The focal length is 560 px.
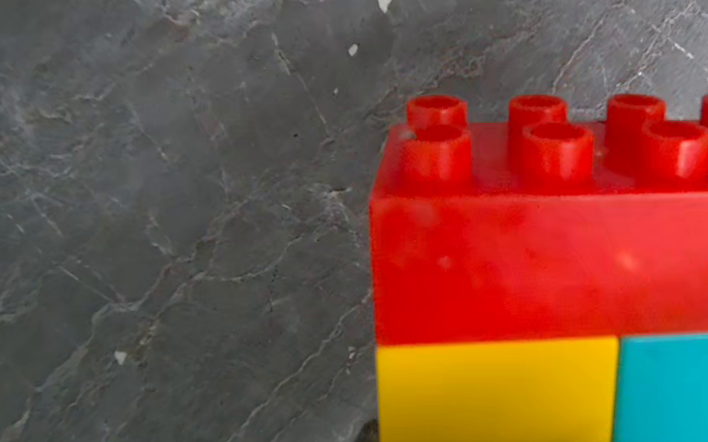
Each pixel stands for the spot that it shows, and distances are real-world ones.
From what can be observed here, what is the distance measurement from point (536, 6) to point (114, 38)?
11.9 centimetres

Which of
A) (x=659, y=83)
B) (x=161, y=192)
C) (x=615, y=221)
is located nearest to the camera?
(x=615, y=221)

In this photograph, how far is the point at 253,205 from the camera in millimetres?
165

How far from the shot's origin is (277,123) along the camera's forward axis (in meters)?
0.16

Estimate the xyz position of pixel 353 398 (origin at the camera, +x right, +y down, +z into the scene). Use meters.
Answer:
(0.002, 0.042, 0.159)

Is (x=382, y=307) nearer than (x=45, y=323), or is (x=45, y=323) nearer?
(x=382, y=307)

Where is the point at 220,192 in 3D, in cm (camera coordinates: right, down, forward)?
(-3.4, -0.9, 16.6)

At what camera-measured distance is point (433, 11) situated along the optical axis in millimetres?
155

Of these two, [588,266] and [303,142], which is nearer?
[588,266]

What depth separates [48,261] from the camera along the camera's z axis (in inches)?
6.89

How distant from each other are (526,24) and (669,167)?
0.318ft

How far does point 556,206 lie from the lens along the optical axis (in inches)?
2.57

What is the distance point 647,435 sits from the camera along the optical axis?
0.07 meters

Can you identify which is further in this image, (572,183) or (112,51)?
(112,51)

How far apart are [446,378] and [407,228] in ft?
0.07

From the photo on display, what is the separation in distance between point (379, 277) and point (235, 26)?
117mm

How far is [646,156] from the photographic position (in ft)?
0.22

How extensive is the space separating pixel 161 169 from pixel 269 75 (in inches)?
1.45

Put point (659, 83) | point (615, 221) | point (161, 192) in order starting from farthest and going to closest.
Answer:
point (161, 192) > point (659, 83) > point (615, 221)

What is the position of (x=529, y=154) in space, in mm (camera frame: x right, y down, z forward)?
(22, -8, 69)

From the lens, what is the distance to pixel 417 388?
76mm

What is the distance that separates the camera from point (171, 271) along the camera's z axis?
16.9 centimetres
